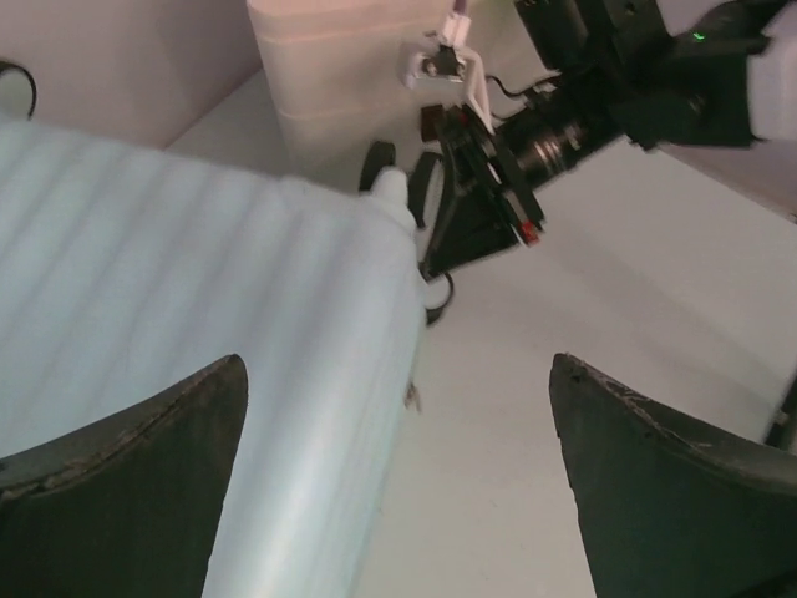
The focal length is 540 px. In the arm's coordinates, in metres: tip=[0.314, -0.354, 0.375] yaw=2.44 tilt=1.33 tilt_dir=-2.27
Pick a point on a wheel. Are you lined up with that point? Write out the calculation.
Wheel: pixel (3, 87)
Spot straight below the gripper: (399, 499)
Gap right in the picture ~ -0.306 m
Gap up in the picture ~ 0.278 m
Picture right, in the arm's axes = (cos(yaw), sin(yaw)) = (cos(2.44), sin(2.44)) = (-0.764, 0.645)
Picture up, in the arm's axes = (-sin(yaw), cos(yaw)) = (-0.645, -0.764)
Move = gap right * picture right + gap up * picture up = -0.306 * (-0.764, 0.645) + 0.278 * (-0.645, -0.764) = (0.054, -0.410) m
Goal = tip + move = (0.314, -0.354) + (0.054, -0.410) = (0.368, -0.764) m
Distance to move = sqrt(0.054**2 + (-0.410)**2) = 0.414 m
Lined up (within 0.02 m)? 0.414 >= 0.02, so no
